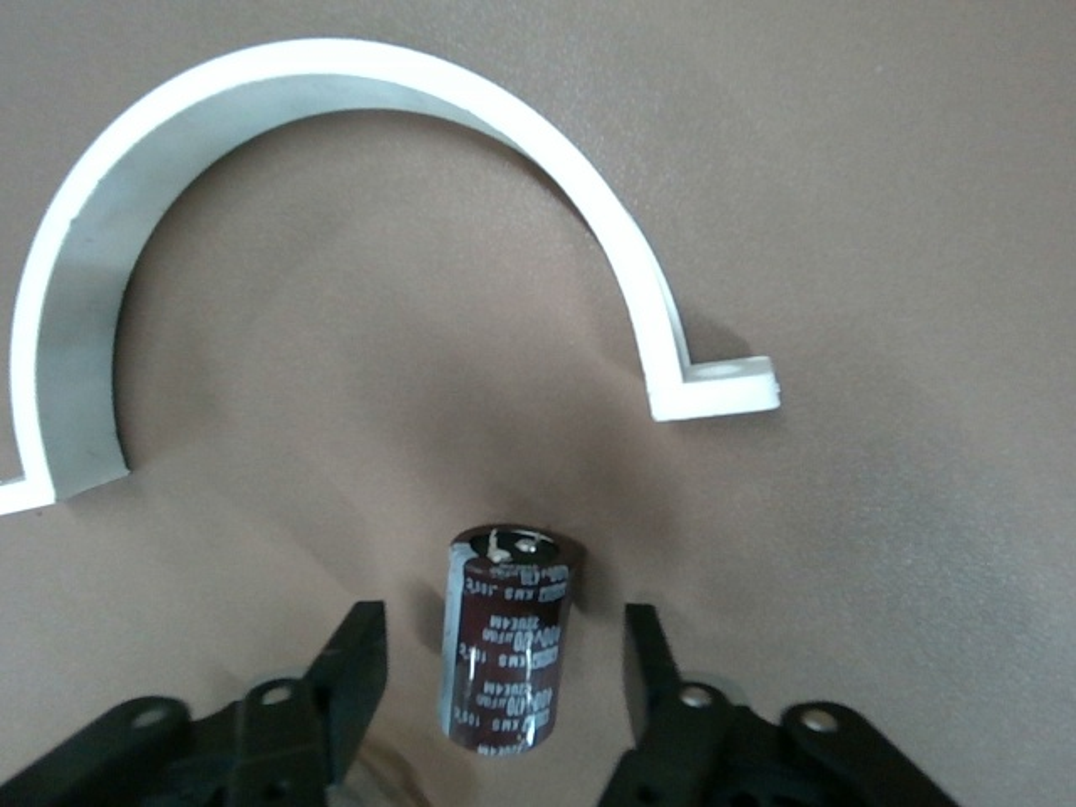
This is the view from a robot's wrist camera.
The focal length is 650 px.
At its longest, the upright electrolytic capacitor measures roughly 5 centimeters.
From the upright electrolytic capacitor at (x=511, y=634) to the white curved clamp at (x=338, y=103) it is 13 centimeters.
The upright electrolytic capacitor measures 3 centimeters across.
